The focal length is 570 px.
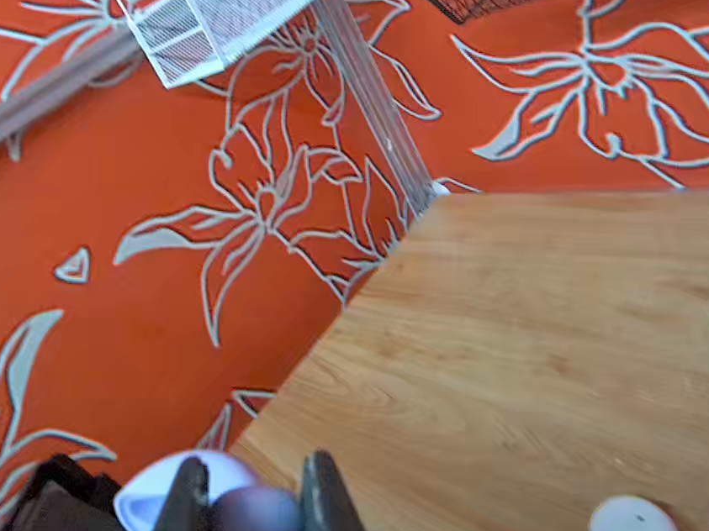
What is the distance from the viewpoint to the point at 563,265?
2.155 feet

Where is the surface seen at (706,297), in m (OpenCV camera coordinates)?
(0.291, 0.017, 0.552)

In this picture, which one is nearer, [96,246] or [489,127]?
[96,246]

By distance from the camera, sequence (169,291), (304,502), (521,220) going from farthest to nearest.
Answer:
(521,220), (169,291), (304,502)

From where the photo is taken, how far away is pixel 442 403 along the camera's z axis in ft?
1.933

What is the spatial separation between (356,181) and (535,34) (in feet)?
1.039

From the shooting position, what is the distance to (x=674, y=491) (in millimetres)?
449

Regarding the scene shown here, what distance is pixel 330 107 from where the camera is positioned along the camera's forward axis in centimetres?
82.6

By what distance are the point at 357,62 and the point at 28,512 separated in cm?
73.8

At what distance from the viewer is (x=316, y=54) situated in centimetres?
80.1

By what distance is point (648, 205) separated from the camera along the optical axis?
0.670 meters

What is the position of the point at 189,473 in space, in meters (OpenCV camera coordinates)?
(-0.026, 0.029, 0.090)

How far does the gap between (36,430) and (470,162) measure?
64.6 centimetres

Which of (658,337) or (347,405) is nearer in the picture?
(658,337)

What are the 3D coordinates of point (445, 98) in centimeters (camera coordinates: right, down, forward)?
(12.3, -22.5, 80.6)

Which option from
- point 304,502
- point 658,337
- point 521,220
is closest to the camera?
point 304,502

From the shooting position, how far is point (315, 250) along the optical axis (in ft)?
2.694

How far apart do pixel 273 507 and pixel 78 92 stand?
0.603 meters

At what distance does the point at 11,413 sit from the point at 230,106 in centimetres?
41.5

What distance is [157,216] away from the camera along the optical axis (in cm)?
65.2

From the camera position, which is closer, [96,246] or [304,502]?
[304,502]

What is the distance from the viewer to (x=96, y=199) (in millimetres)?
599

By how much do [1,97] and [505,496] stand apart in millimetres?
574
